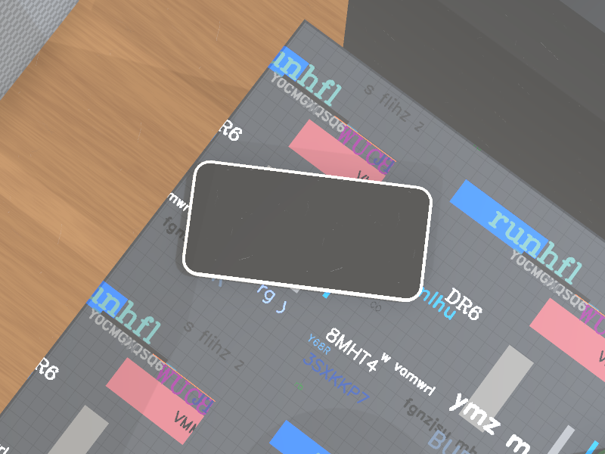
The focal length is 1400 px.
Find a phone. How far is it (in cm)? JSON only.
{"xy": [307, 231], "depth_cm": 91.5}
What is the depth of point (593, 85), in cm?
91.2
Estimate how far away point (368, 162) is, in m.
0.928
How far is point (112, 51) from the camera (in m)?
1.684
